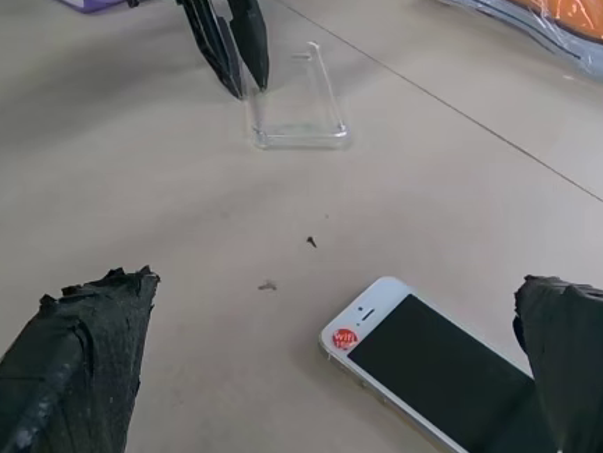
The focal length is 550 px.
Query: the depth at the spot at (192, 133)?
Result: About 0.330 m from the camera.
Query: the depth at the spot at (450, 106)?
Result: About 0.389 m from the camera.
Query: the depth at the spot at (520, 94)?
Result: About 0.414 m from the camera.
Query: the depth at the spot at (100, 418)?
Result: About 0.073 m from the camera.
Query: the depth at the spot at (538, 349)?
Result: About 0.095 m from the camera.
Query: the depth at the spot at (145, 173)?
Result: About 0.300 m from the camera.
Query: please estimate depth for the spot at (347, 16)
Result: It's about 0.476 m away.
